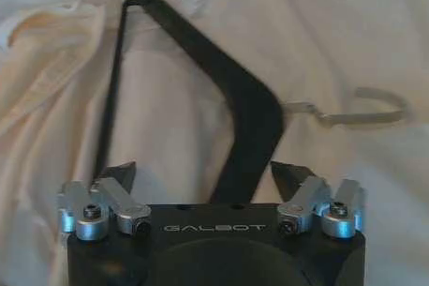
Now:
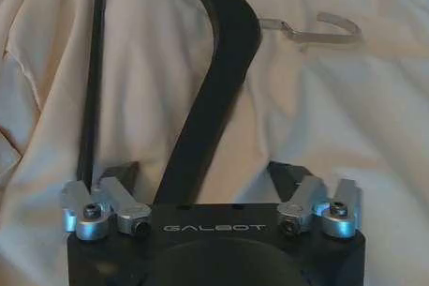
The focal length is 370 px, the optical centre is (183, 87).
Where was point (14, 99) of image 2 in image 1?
[29, 252]
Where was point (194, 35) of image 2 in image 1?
[219, 135]
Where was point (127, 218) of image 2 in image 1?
moved
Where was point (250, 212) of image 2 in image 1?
on the gripper
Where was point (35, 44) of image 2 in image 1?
[50, 180]
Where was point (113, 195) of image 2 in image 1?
on the gripper
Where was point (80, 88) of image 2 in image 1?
hidden
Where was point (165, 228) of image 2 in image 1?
on the gripper
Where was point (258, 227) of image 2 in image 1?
on the gripper
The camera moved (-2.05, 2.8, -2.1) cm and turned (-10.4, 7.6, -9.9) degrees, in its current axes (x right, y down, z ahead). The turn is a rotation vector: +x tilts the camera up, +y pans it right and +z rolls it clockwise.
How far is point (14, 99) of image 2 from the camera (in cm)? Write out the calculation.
In image 1: (29, 252)
Lens distortion: small
Without the rotation = (29, 252) rotated by (10.4, -7.6, 9.9) degrees = (-43, 153)
Shift in x = -43 − 14 = -57 px
Pixels from centre = -43 − 183 = -226 px
Depth = (focal length × move right − pixels from centre × move ahead) / shift = (370 × (-2.05) − (-226) × (-2.1)) / (-57) = (-758.5 − 474.6) / (-57) = -1233.1 / (-57) = 21.6 cm
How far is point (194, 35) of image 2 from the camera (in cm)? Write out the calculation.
In image 1: (219, 135)
Lens distortion: small
Without the rotation = (219, 135) rotated by (10.4, -7.6, 9.9) degrees = (167, 69)
Shift in y = 69 − 35 = 34 px
Pixels from centre = 69 − 87 = -18 px
Depth = (focal length × move down − pixels from centre × move ahead) / shift = (370 × 2.8 − (-18) × (-2.1)) / 34 = (1036 − 37.8) / 34 = 998.2 / 34 = 29.4 cm
